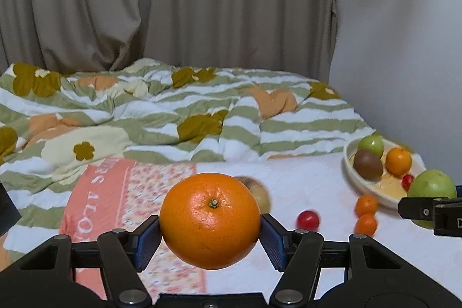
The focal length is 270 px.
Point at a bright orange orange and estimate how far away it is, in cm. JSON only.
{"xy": [210, 220], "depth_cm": 12.7}
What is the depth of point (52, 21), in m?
1.040
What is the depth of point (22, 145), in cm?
74.9
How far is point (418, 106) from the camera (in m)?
0.802
